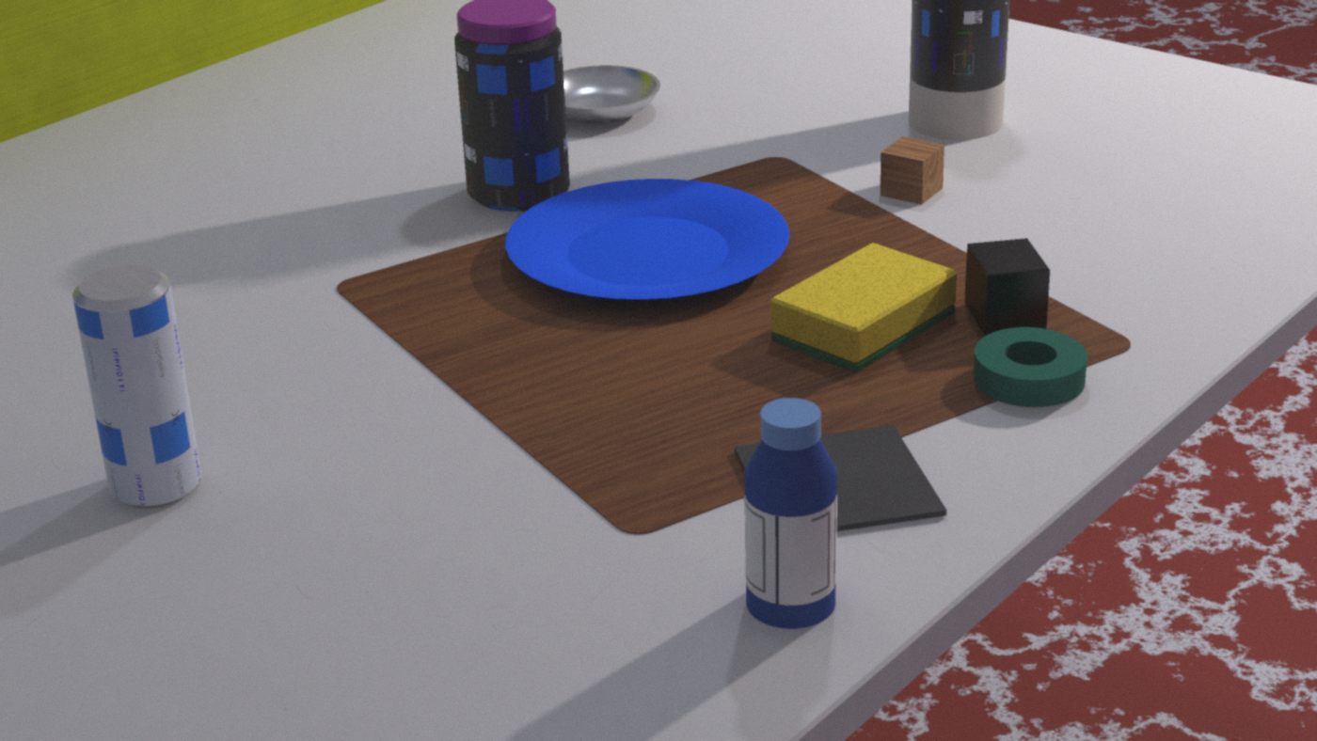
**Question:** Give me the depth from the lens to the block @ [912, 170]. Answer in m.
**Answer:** Roughly 1.51 metres

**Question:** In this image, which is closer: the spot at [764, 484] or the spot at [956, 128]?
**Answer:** The spot at [764, 484]

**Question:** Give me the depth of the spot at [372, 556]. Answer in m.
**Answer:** Roughly 1.13 metres

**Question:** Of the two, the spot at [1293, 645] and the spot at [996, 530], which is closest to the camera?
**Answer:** The spot at [996, 530]

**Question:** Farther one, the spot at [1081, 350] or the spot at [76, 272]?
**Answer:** The spot at [76, 272]

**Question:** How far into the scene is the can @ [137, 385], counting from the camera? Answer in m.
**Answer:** Roughly 1.14 metres

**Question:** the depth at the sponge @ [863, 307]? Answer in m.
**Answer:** Roughly 1.30 metres

